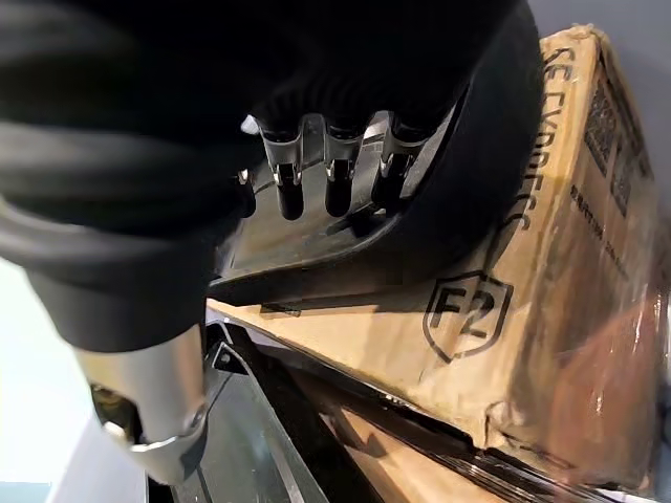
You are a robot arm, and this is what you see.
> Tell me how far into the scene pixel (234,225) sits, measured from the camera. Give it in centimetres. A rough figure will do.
7 centimetres.
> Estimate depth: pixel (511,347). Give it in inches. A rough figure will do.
4 inches.
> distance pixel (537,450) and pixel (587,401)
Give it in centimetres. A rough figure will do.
3 centimetres.
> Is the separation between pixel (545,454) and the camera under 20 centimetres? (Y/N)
Y.
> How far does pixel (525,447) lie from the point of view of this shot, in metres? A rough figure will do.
0.09 metres.
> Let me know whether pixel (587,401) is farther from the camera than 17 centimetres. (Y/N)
N.
